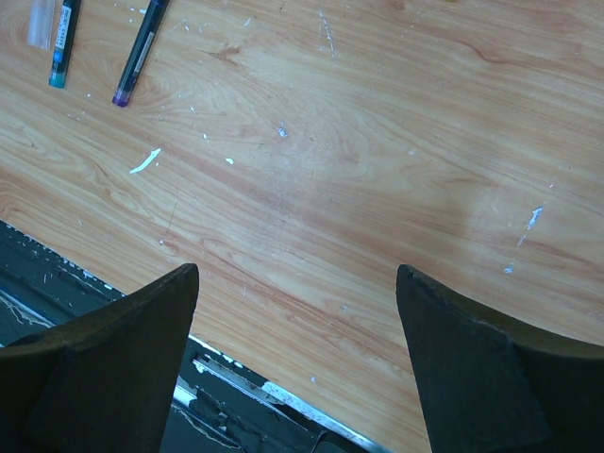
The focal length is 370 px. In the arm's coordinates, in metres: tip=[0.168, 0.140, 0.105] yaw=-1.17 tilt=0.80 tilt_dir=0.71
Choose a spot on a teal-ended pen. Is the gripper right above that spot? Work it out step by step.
Teal-ended pen: pixel (61, 44)
Going straight down, the gripper lands at: (333, 238)
Gap right in the picture ≈ -0.212 m
Gap up in the picture ≈ 0.141 m
Picture right, in the arm's axes = (cos(yaw), sin(yaw)) = (cos(-1.17), sin(-1.17)) = (0.390, -0.921)
Picture up, in the arm's axes = (-sin(yaw), cos(yaw)) = (0.921, 0.390)
Move = gap right · picture right + gap up · picture up = -0.212 · (0.390, -0.921) + 0.141 · (0.921, 0.390) = (0.047, 0.250) m
Target = tip + move = (0.168, 0.140) + (0.047, 0.250) = (0.215, 0.390) m
Length of the move = √(0.047² + 0.250²) = 0.254 m
Lined up (within 0.02 m)? 0.254 ≥ 0.02, so no
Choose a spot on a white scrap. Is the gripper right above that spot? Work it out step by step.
White scrap: pixel (142, 167)
Going straight down, the gripper lands at: (333, 238)
Gap right in the picture ≈ -0.149 m
Gap up in the picture ≈ 0.047 m
Picture right, in the arm's axes = (cos(yaw), sin(yaw)) = (cos(-1.17), sin(-1.17)) = (0.390, -0.921)
Picture up, in the arm's axes = (-sin(yaw), cos(yaw)) = (0.921, 0.390)
Move = gap right · picture right + gap up · picture up = -0.149 · (0.390, -0.921) + 0.047 · (0.921, 0.390) = (-0.015, 0.156) m
Target = tip + move = (0.168, 0.140) + (-0.015, 0.156) = (0.153, 0.296) m
Length of the move = √((-0.015)² + 0.156²) = 0.157 m
Lined up (within 0.02 m)? 0.157 ≥ 0.02, so no
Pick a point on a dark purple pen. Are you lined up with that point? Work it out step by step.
Dark purple pen: pixel (152, 14)
Going straight down, the gripper lands at: (333, 238)
Gap right in the picture ≈ -0.129 m
Gap up in the picture ≈ 0.152 m
Picture right, in the arm's axes = (cos(yaw), sin(yaw)) = (cos(-1.17), sin(-1.17)) = (0.390, -0.921)
Picture up, in the arm's axes = (-sin(yaw), cos(yaw)) = (0.921, 0.390)
Move = gap right · picture right + gap up · picture up = -0.129 · (0.390, -0.921) + 0.152 · (0.921, 0.390) = (0.090, 0.178) m
Target = tip + move = (0.168, 0.140) + (0.090, 0.178) = (0.258, 0.318) m
Length of the move = √(0.090² + 0.178²) = 0.199 m
Lined up (within 0.02 m)? 0.199 ≥ 0.02, so no
